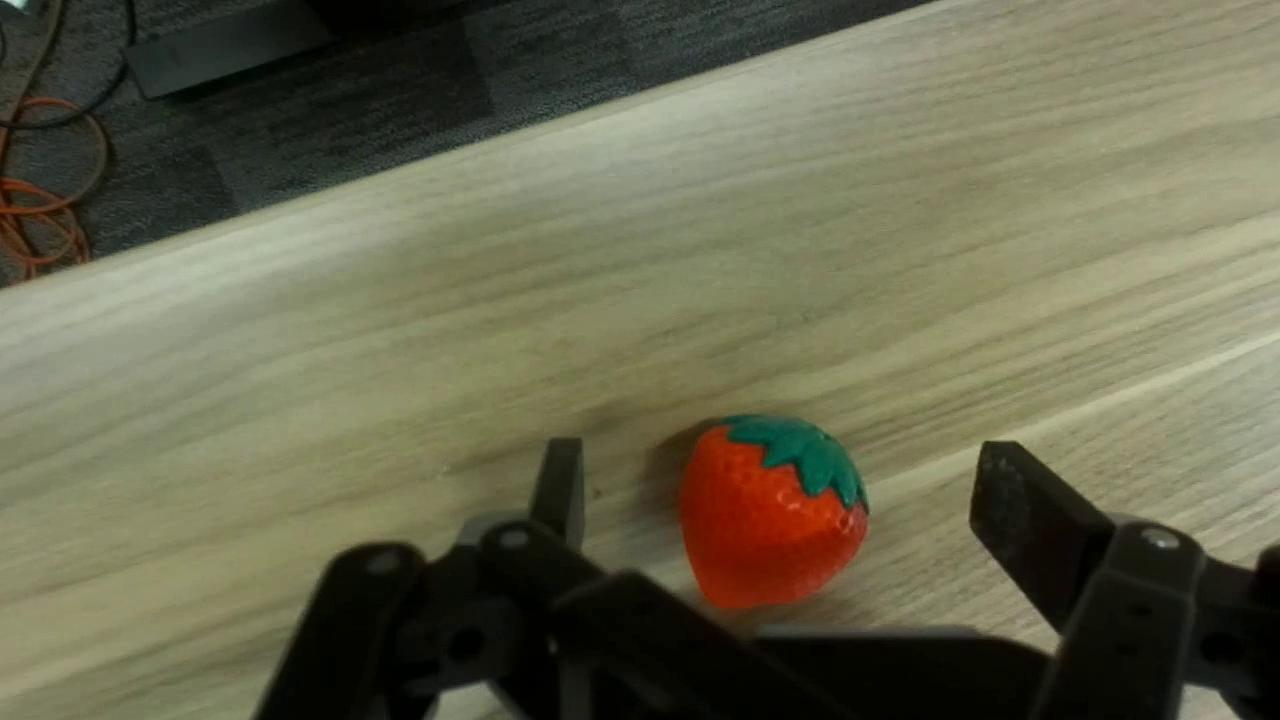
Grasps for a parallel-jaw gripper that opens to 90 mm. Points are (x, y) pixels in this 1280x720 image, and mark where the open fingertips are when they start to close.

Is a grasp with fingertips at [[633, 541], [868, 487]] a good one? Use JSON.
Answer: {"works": true}

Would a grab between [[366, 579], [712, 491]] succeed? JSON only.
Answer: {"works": false, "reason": "finger_hits_object"}

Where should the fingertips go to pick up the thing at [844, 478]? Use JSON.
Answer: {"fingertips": [[646, 588], [843, 398]]}

